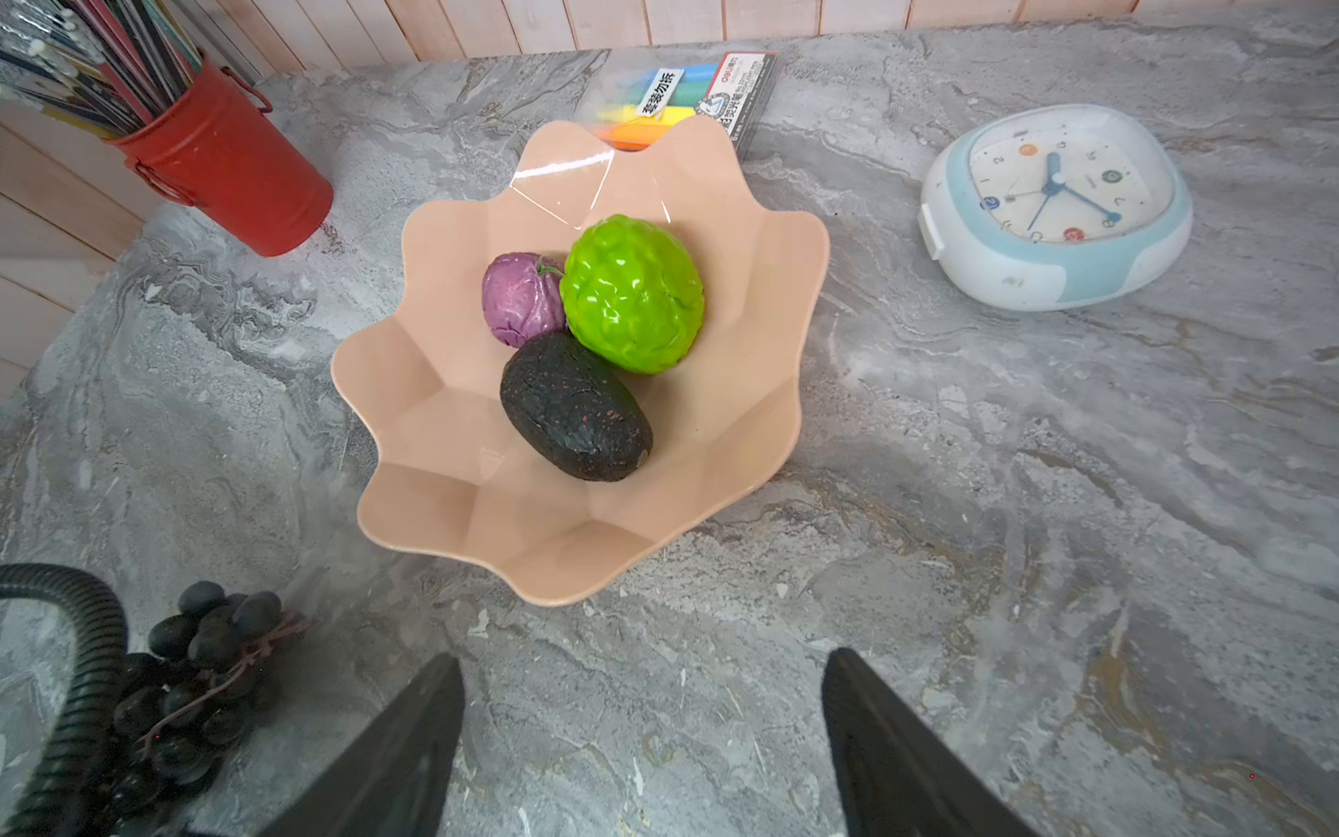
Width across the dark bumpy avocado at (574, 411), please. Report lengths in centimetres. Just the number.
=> 5.0
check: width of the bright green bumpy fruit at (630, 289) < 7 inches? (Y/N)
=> Y
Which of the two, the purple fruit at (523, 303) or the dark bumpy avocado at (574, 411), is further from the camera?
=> purple fruit
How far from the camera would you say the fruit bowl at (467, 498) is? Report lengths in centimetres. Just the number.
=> 23.7
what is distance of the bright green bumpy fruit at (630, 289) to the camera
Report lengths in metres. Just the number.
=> 0.216
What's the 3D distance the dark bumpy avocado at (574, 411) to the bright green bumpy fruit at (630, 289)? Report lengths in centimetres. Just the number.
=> 5.9
